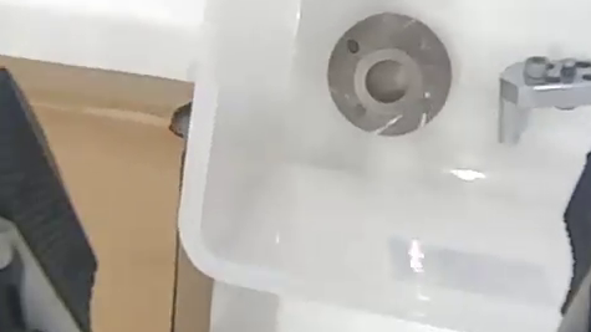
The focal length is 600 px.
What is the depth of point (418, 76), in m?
0.265
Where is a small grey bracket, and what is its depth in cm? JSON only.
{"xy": [548, 91], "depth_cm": 23.8}
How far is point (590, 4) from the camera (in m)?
0.253
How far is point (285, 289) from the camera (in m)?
0.198
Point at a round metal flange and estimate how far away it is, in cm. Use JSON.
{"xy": [390, 71], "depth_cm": 26.7}
